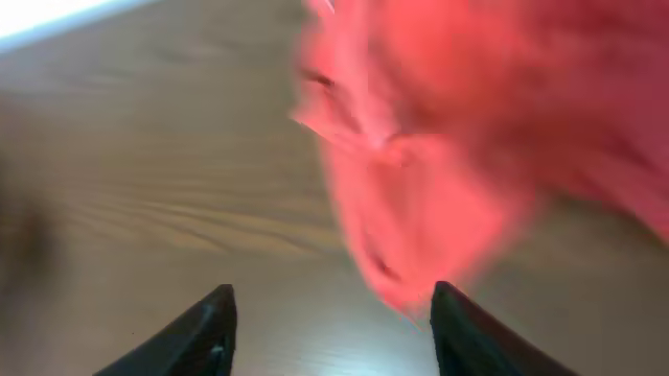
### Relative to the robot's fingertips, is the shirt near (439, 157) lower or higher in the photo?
higher

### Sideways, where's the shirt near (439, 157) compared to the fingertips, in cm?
right 8.3

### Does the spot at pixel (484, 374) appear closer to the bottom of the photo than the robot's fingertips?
yes

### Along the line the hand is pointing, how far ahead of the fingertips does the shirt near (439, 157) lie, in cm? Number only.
17.7

